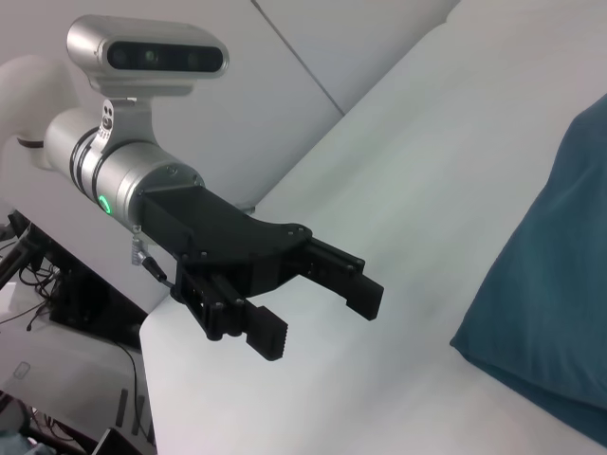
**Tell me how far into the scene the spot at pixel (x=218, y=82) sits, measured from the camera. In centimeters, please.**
77.2 centimeters.

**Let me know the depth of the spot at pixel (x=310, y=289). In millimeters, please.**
549 millimeters.

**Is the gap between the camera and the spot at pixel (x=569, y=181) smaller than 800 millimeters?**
Yes.

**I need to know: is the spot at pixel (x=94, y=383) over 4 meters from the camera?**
No.

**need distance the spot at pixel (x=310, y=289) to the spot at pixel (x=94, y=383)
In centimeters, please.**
149.1 centimeters.

